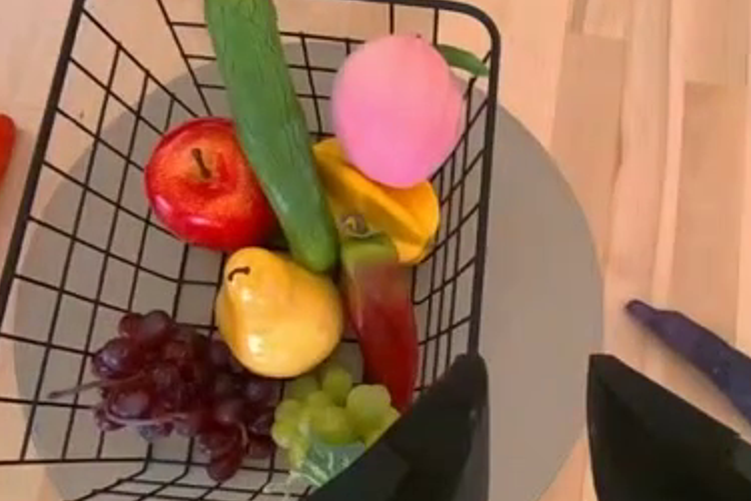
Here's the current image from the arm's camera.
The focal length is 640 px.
The sideways direction that takes the gripper away from the red apple located at (205,193) is right.
the location of the yellow fruit located at (281,325) relative to the red apple located at (205,193), in camera left/right, up/down, forward/back: 4.7 cm to the right, 7.5 cm down and 0.9 cm back
Compared with the cucumber located at (267,113), the jaws are further to the right in the image.
For the cucumber located at (267,113) versus the yellow fruit located at (281,325) in the camera frame, the vertical direction is up.
